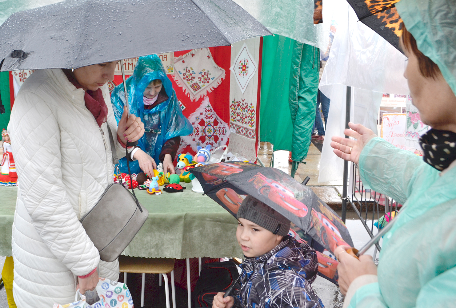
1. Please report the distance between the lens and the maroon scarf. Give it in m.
2.0
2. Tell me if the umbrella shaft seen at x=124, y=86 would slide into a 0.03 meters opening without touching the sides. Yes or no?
Yes.
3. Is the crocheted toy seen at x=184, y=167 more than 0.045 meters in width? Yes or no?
Yes.
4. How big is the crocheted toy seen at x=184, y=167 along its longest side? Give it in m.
0.2
